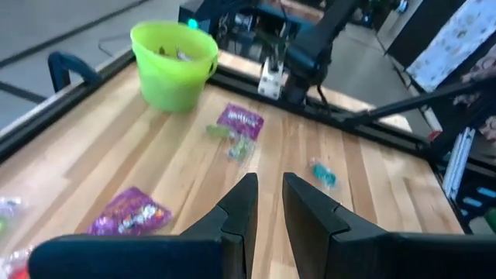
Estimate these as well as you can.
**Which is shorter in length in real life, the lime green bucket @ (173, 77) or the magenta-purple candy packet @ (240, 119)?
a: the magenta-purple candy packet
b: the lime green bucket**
a

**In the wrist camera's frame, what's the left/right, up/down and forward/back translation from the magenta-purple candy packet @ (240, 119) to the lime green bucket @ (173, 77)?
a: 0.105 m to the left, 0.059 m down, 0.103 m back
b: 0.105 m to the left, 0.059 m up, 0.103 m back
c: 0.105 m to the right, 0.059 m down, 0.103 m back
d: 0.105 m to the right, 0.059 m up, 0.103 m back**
b

